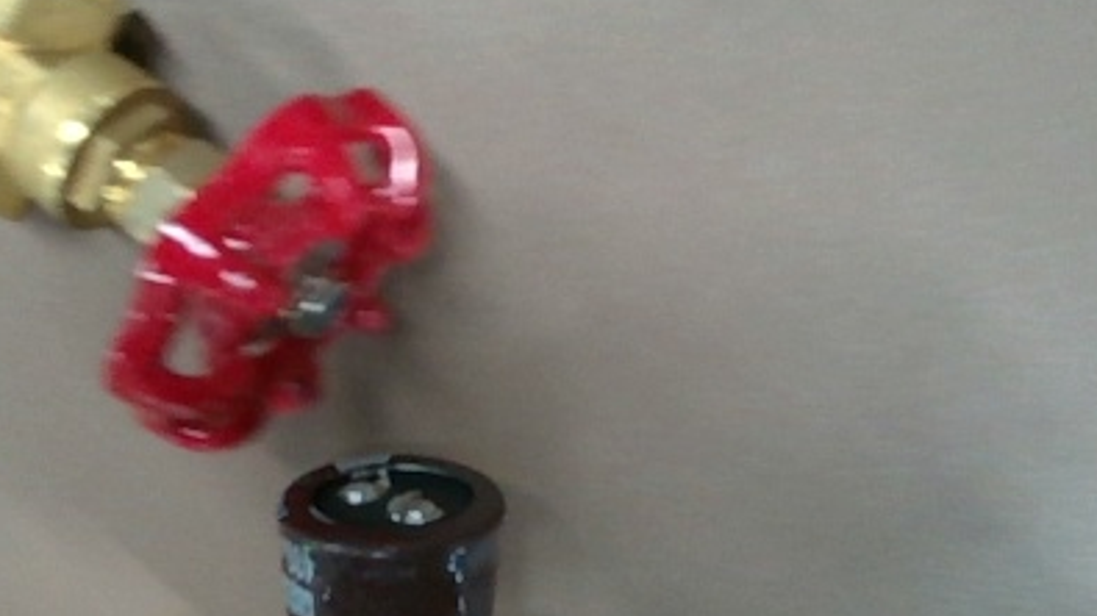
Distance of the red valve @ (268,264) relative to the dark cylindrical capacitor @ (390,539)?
3.6cm.
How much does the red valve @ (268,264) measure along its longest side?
4.8cm.
